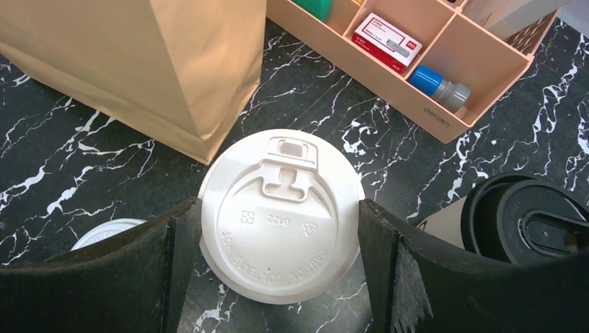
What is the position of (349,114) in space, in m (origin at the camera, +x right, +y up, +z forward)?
(0.061, 0.061, 0.337)

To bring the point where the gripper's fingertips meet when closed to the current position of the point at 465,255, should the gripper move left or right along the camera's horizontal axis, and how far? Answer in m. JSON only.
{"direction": "right", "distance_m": 0.053}

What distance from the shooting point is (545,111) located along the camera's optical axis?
374 mm

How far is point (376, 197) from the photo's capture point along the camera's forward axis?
308mm

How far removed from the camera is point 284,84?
1.115 feet

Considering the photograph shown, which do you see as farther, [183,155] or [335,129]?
[335,129]

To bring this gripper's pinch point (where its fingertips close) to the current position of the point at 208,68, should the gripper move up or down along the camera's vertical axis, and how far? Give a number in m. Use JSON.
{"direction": "up", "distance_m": 0.084}

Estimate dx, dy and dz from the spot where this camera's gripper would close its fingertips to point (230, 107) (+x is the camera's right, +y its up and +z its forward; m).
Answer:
(-0.050, 0.073, 0.118)

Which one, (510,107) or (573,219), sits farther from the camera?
(510,107)

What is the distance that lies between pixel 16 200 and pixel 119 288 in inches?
10.97

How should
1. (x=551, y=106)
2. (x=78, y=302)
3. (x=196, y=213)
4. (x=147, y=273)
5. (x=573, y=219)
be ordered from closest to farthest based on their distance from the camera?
(x=78, y=302), (x=147, y=273), (x=196, y=213), (x=573, y=219), (x=551, y=106)

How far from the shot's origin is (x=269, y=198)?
0.149 meters

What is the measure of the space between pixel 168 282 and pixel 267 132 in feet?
0.258

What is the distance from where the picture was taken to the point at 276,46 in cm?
35.5

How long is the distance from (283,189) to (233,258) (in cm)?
4.0

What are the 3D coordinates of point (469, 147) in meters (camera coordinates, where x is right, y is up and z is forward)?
(0.200, 0.025, 0.343)

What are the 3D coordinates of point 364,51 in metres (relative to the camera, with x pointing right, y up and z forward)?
(0.074, 0.124, 0.316)

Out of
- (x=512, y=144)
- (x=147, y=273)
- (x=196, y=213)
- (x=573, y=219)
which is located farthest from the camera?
(x=512, y=144)

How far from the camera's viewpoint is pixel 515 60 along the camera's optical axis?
0.283 m

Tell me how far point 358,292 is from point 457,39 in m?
0.269

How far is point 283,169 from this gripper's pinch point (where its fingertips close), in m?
0.018

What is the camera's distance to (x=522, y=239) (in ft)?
0.596

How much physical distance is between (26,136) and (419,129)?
0.403m

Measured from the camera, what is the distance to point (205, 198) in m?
0.144

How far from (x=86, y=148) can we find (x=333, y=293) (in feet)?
0.894

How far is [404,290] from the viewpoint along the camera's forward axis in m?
0.089

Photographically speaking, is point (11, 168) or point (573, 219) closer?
point (573, 219)
